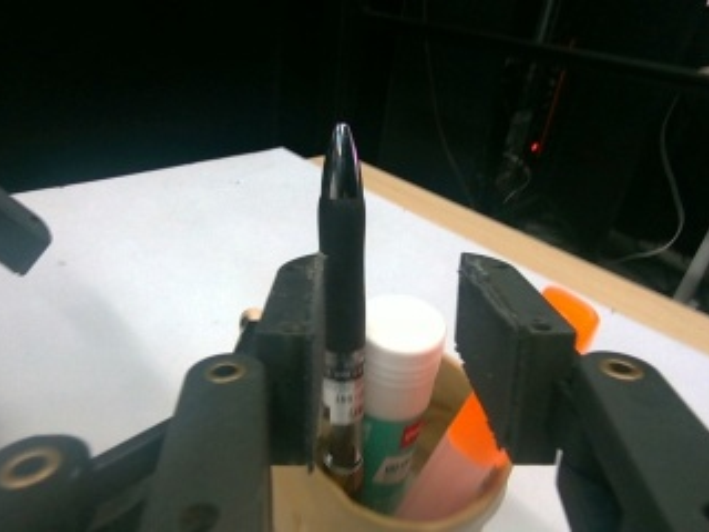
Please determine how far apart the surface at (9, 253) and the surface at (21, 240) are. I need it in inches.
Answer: About 0.3in, straight-line.
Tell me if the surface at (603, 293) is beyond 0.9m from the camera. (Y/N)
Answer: N.
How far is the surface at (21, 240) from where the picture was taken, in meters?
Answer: 0.189m from the camera.
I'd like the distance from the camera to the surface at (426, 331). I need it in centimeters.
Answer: It's about 13.0cm away.
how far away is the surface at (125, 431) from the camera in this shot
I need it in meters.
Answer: Approximately 0.216m.
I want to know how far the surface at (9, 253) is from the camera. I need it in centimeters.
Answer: 19.1cm from the camera.
